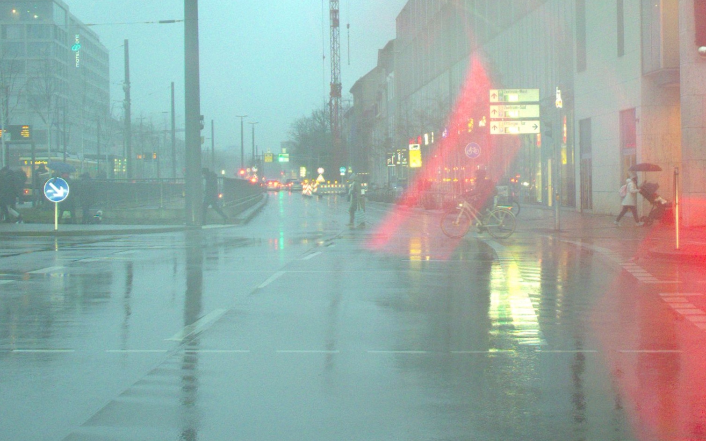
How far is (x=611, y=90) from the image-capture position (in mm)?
56392

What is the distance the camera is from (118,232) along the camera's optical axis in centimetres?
3984

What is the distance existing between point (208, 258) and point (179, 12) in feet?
19.9

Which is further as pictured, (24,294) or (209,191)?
(209,191)

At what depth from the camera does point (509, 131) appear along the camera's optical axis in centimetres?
5673

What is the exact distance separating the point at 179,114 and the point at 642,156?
706 inches

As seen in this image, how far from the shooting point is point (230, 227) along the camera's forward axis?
44.5 meters

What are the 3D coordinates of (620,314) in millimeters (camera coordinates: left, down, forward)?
(-9394, 3278, 56269)

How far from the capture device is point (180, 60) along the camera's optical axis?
39684 mm

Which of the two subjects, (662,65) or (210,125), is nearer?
(210,125)

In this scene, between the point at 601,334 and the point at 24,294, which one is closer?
the point at 24,294

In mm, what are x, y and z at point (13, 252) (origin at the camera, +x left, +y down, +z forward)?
(8308, 779, 39364)

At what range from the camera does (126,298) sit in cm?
3989

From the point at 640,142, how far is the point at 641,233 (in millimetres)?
3190

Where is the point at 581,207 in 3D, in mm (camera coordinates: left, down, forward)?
(-8093, -450, 56576)

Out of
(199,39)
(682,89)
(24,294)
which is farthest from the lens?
(682,89)

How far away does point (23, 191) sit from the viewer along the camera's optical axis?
39353 mm

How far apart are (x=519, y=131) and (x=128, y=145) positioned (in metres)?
20.4

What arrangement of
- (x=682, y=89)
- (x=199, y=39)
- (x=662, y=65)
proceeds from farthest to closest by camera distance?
(x=662, y=65)
(x=682, y=89)
(x=199, y=39)

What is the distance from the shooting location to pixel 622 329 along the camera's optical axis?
184 feet

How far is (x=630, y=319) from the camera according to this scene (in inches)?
2217

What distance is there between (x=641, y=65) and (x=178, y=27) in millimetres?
18877

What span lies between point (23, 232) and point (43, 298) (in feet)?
5.49
